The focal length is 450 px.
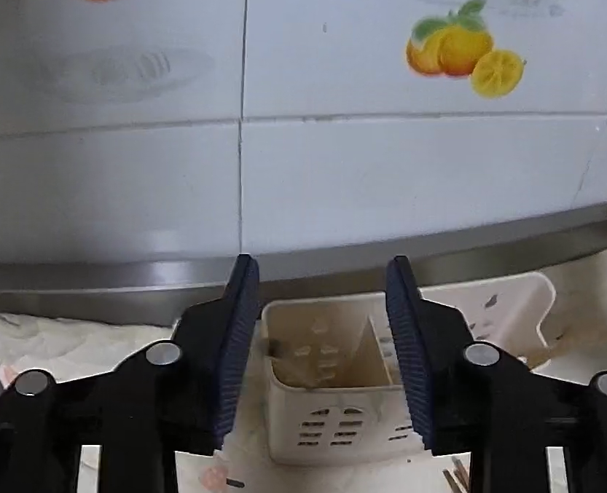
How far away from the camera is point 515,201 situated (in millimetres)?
370

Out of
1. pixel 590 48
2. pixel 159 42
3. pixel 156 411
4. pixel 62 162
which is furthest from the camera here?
pixel 590 48

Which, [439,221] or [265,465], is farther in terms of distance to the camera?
[439,221]

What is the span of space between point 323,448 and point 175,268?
0.164 metres

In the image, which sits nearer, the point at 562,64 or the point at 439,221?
the point at 562,64

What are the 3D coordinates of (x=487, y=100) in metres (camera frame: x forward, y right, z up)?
(0.288, 0.131, 0.100)

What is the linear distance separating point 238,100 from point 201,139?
0.033 metres

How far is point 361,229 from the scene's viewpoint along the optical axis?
1.130ft

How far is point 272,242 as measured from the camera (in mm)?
332

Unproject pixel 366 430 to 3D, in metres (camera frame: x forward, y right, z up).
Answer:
(0.270, 0.039, -0.120)

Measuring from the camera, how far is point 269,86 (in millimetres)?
246

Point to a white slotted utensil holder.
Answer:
(347,384)

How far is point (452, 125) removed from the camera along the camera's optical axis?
29.6 cm

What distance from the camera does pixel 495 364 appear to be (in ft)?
0.260

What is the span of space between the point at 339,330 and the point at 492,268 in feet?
0.586

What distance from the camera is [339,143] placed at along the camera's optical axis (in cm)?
28.5

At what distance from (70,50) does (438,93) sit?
0.230 meters

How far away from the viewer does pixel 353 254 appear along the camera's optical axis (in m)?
0.344
